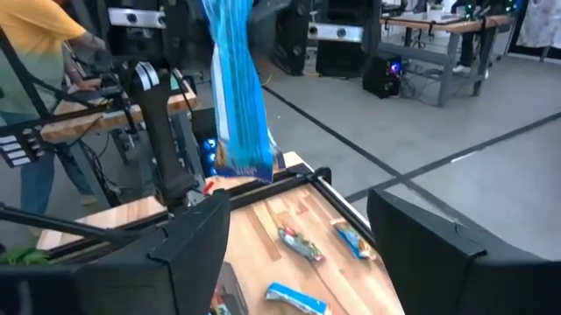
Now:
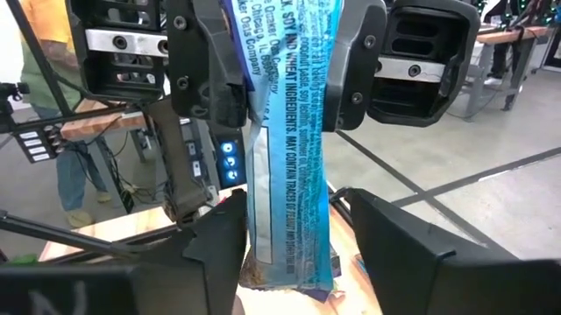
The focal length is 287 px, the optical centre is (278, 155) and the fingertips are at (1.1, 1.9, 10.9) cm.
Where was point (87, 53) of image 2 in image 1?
[109, 28]
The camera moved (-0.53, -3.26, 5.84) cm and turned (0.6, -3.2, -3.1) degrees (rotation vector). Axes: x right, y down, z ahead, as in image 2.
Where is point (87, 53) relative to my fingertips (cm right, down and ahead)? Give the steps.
In image 1: (109, 28)
Lens distortion: small
Without the rotation = (109, 28) rotated by (-0.6, 3.2, 3.1) degrees = (137, 27)
Disparity in x = 137 - 87 = 50 px
Pixels from centre = 137 - 278 = -141 px
Depth = (focal length * move right - pixels from centre * move ahead) / disparity = (287 * (-0.53) - (-141) * 5.84) / 50 = (-152.11 - (-823.44)) / 50 = 671.33 / 50 = 13.4 cm
Right of the camera: about -9.1 cm
Down from the camera: about -4.8 cm
From the fingertips = (right, down, depth) - fingertips = (-9.1, -4.8, 13.4) - (1.1, 1.9, 10.9) = (-10.2, -6.7, 2.5) cm
Between the fingers? no
